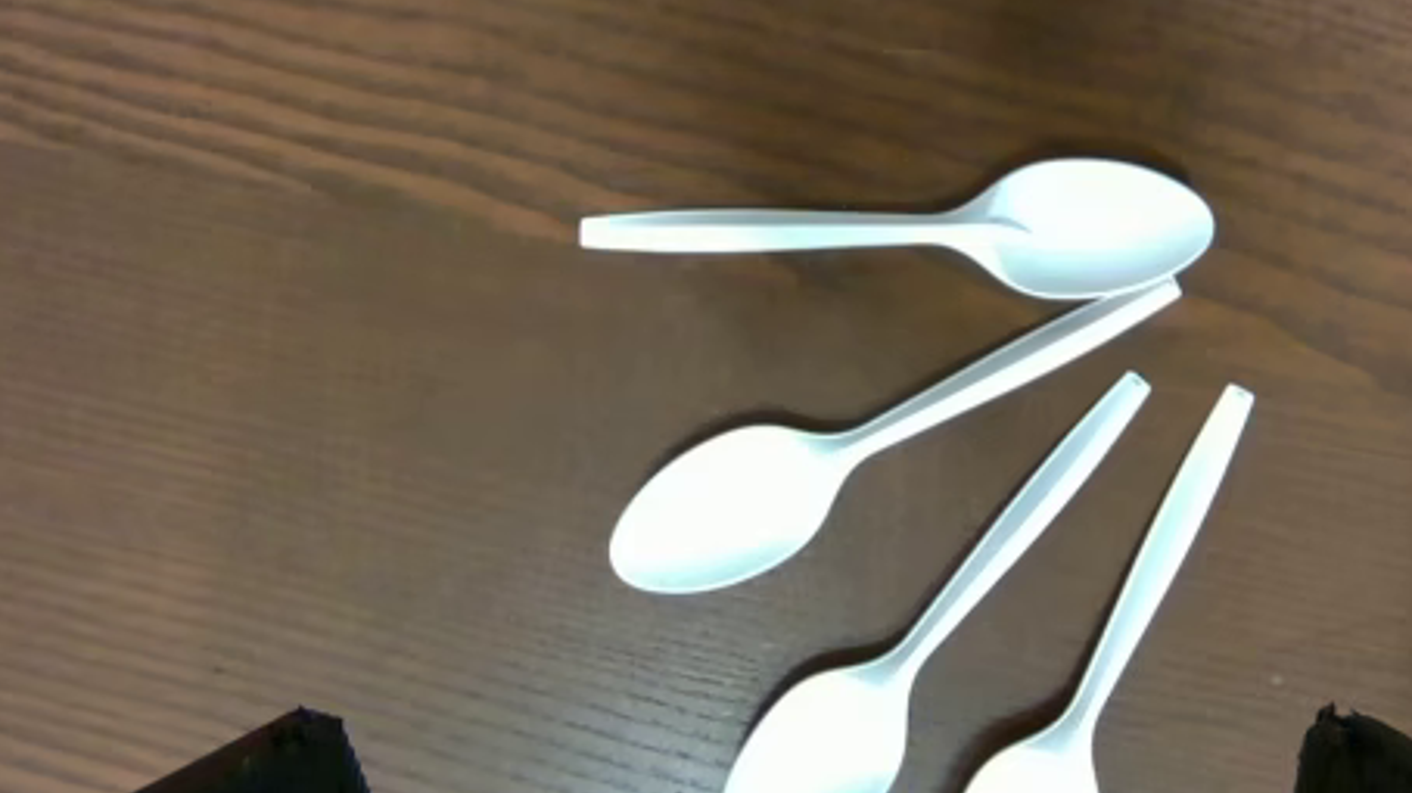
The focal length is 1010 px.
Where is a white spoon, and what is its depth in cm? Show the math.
Pixel: (1090, 225)
Endpoints: (583, 228), (1211, 228)
Span in pixels = 1211 - 583 = 628 px
True span ≈ 16.9 cm
Distance from the camera = focal length * true span / span in pixels = 1010 * 16.9 / 628 = 27.2 cm
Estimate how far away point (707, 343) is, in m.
0.28
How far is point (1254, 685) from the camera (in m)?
0.27
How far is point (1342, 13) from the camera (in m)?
0.28
